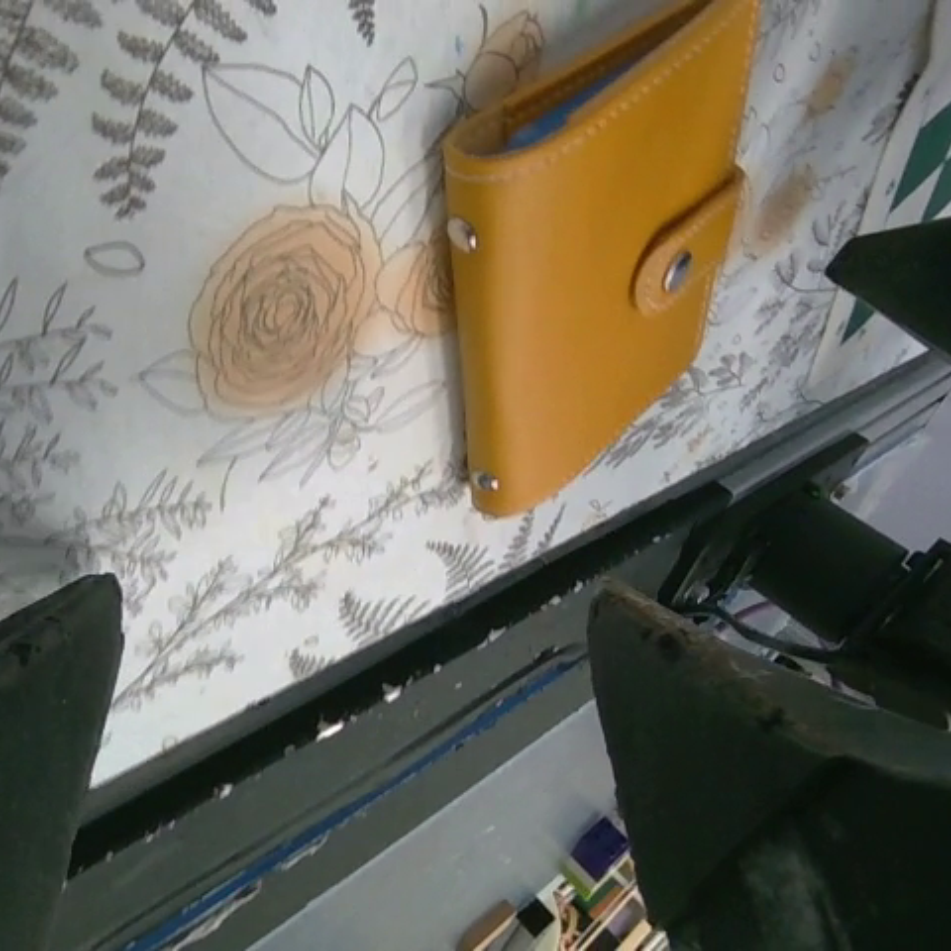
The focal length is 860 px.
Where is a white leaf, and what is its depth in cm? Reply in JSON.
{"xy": [250, 90], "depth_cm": 11.8}
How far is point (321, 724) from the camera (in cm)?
25.9
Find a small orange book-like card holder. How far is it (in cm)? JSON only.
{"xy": [595, 179], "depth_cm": 15.2}
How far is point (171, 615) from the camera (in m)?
0.176
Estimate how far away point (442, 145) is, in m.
0.143
